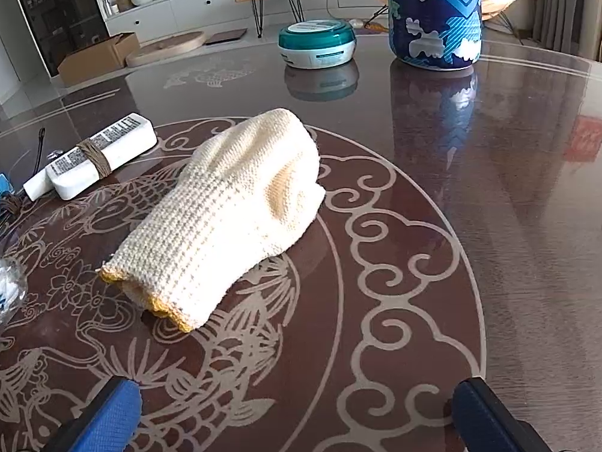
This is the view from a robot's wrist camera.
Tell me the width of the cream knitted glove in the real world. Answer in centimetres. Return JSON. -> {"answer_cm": 5.1}
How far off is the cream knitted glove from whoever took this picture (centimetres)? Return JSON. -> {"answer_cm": 14.1}
